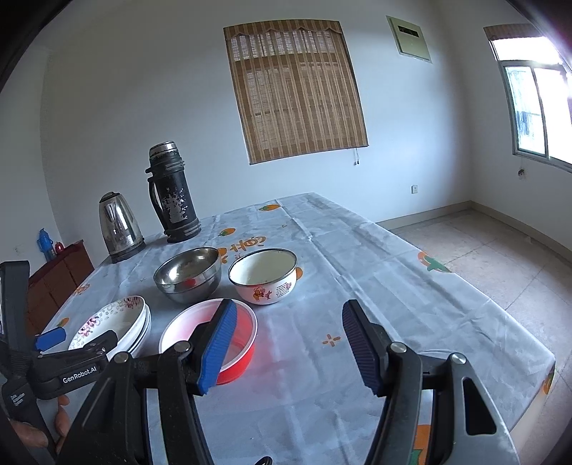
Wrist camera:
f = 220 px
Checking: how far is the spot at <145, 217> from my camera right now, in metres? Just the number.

1.83

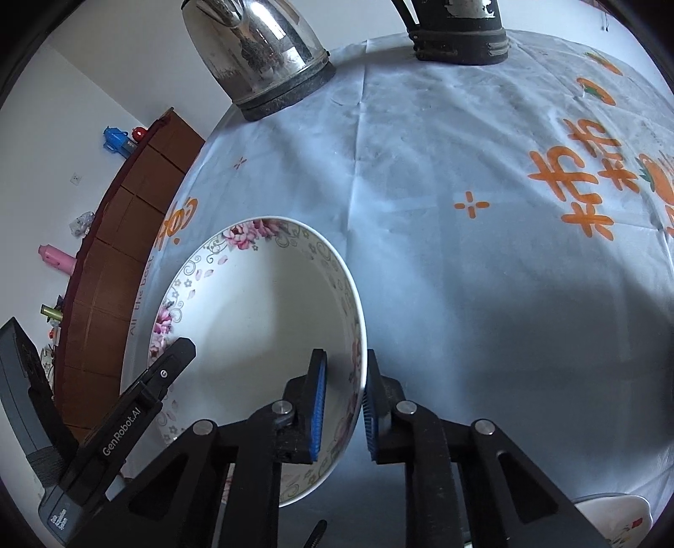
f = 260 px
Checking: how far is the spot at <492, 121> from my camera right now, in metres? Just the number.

0.15

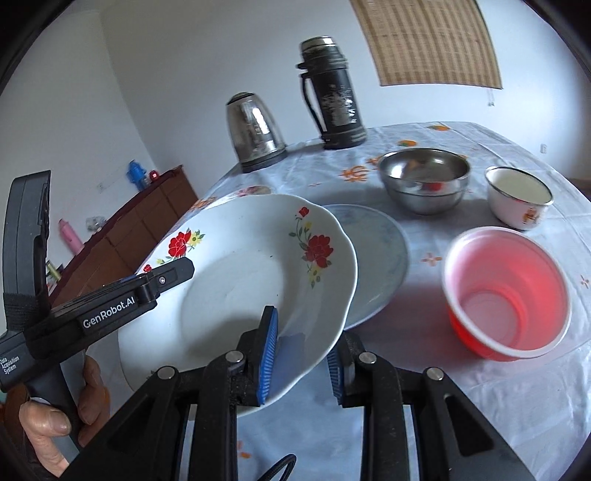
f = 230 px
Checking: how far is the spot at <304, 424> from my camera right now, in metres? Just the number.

0.13

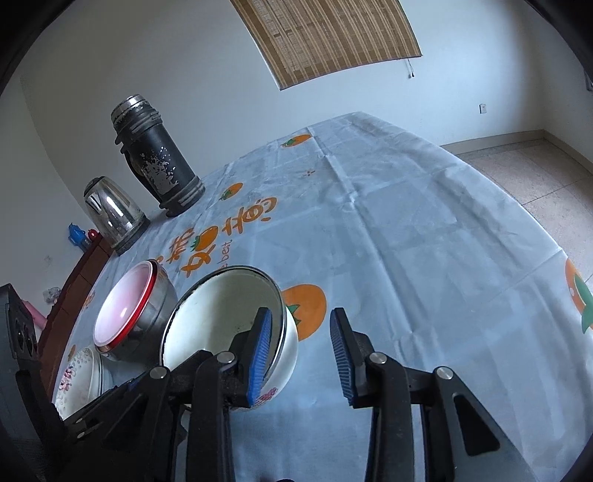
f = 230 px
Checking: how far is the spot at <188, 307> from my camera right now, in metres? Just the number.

0.17

